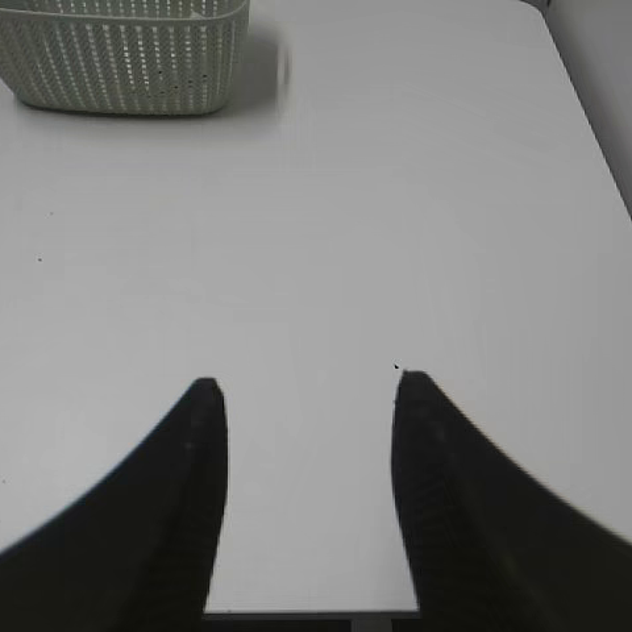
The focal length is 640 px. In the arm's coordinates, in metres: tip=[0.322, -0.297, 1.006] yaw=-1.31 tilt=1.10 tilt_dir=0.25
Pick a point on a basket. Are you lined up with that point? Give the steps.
Basket: at (112, 52)
Where the gripper would land if lowered vertically: below the image
Offset right in the image ≈ -0.132 m
Offset up in the image ≈ 0.364 m
Image right, in the arm's axes = (cos(yaw), sin(yaw)) = (cos(-1.31), sin(-1.31)) = (0.258, -0.966)
Image up, in the arm's axes = (-sin(yaw), cos(yaw)) = (0.966, 0.258)
Move = offset right × image right + offset up × image up = -0.132 × (0.258, -0.966) + 0.364 × (0.966, 0.258) = (0.318, 0.221) m
Target = tip + move = (0.322, -0.297) + (0.318, 0.221) = (0.640, -0.076) m
Length of the move = √(0.318² + 0.221²) = 0.387 m
Lined up (within 0.02 m)? 0.387 ≥ 0.02, so no
